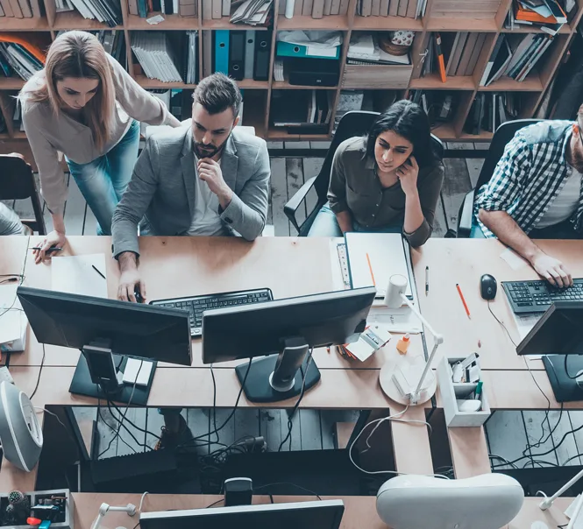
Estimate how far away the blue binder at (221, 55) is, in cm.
338.2
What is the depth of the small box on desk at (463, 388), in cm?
203.5
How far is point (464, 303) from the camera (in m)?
2.329
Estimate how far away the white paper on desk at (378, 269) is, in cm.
239.5
